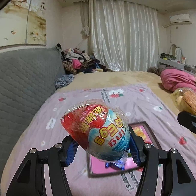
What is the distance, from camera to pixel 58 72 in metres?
1.293

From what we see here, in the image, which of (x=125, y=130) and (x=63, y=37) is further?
(x=63, y=37)

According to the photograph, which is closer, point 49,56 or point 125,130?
point 125,130

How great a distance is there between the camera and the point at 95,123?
7.5 centimetres

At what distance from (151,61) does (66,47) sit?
263.3 centimetres

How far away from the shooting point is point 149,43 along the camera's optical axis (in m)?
2.218

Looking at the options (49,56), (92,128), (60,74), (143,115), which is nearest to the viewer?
(92,128)

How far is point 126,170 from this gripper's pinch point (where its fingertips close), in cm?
28.3

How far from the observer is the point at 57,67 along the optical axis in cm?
128.1

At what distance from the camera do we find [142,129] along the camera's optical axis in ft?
1.418

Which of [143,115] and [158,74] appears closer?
[143,115]

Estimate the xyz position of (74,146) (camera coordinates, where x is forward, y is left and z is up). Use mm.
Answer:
(84, 25, -50)

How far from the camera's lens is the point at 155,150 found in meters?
0.061

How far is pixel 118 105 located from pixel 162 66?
1360 millimetres

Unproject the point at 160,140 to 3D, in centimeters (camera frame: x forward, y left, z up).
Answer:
(34.8, -30.4, -20.5)

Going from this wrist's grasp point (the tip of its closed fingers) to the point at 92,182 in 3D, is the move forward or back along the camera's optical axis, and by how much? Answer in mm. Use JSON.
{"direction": "forward", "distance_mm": 106}

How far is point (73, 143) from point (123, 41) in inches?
107.67

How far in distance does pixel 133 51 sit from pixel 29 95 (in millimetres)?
2686

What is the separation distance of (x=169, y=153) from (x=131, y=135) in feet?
0.147

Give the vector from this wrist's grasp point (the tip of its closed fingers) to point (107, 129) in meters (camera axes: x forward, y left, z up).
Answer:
(-0.055, 0.001, 0.016)

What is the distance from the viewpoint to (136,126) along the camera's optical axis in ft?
1.482

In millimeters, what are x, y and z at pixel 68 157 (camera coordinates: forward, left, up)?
(67, 27, -51)

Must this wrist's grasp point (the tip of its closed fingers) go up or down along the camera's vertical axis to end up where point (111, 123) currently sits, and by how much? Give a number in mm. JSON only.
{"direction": "up", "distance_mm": 20}

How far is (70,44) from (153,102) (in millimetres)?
2538

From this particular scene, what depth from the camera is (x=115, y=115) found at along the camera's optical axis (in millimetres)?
85

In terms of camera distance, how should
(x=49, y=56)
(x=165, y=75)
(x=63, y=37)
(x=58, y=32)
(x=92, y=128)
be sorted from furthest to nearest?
(x=63, y=37), (x=58, y=32), (x=49, y=56), (x=165, y=75), (x=92, y=128)

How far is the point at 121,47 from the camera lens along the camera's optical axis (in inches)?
87.95
